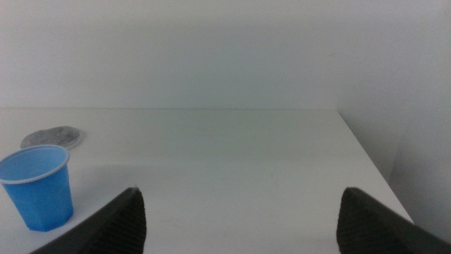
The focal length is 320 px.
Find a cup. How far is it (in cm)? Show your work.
Location: (33, 168)
Edges: (33, 146), (39, 230)
Size in pixels = sqrt((39 - 33)**2 + (230 - 146)**2) = 84 px
True size ~ 9.3 cm
Distance = focal length * true size / size in pixels = 320 * 9.3 / 84 = 35.4 cm
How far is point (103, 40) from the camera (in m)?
0.600
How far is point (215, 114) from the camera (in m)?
0.642
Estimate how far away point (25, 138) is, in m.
0.543
